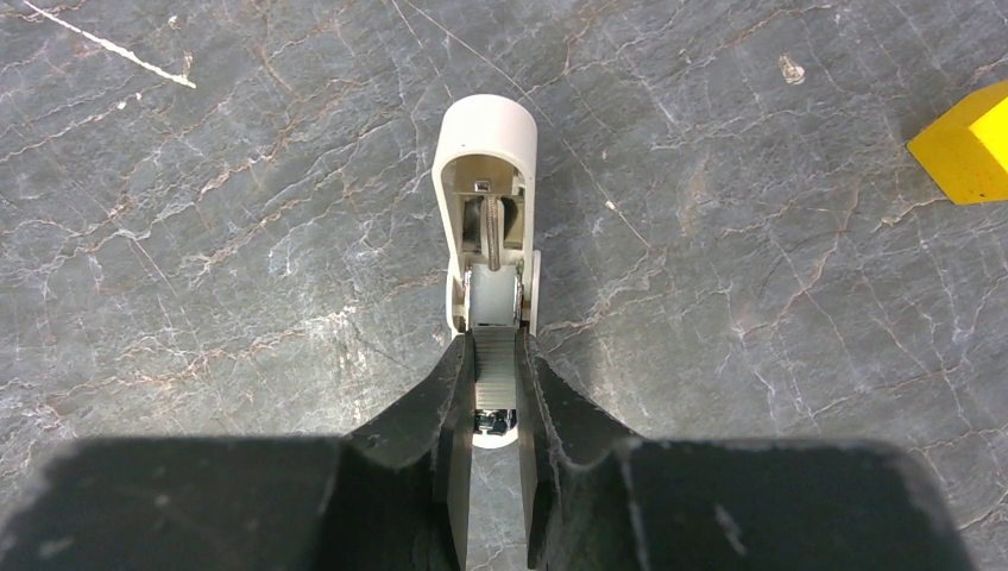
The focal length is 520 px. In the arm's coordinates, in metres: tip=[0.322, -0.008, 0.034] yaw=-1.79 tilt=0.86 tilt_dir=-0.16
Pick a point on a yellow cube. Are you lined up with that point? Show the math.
Yellow cube: pixel (969, 155)
Where the gripper would land if it went straight down: (497, 342)
Offset right in the image ≈ 0.133 m
Offset up in the image ≈ 0.054 m
Image right, in the arm's axes = (cos(yaw), sin(yaw)) = (cos(-1.79), sin(-1.79)) = (-0.217, -0.976)
Image up, in the arm's axes = (-sin(yaw), cos(yaw)) = (0.976, -0.217)
Move = offset right × image right + offset up × image up = 0.133 × (-0.217, -0.976) + 0.054 × (0.976, -0.217) = (0.024, -0.142) m
Target = tip + move = (0.322, -0.008) + (0.024, -0.142) = (0.346, -0.150) m
Length of the move = √(0.024² + (-0.142)²) = 0.144 m
Lined up (within 0.02 m)? 0.144 ≥ 0.02, so no
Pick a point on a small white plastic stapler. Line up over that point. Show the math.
Small white plastic stapler: pixel (485, 155)
Where the gripper would land if it went straight down: (497, 342)
Offset right in the image ≈ 0.000 m
Offset up in the image ≈ 0.047 m
Image right, in the arm's axes = (cos(yaw), sin(yaw)) = (cos(-1.79), sin(-1.79)) = (-0.217, -0.976)
Image up, in the arm's axes = (-sin(yaw), cos(yaw)) = (0.976, -0.217)
Move = offset right × image right + offset up × image up = 0.000 × (-0.217, -0.976) + 0.047 × (0.976, -0.217) = (0.046, -0.010) m
Target = tip + move = (0.322, -0.008) + (0.046, -0.010) = (0.368, -0.018) m
Length of the move = √(0.046² + (-0.010)²) = 0.047 m
Lined up to begin with (within 0.02 m)? 0.047 ≥ 0.02, so no
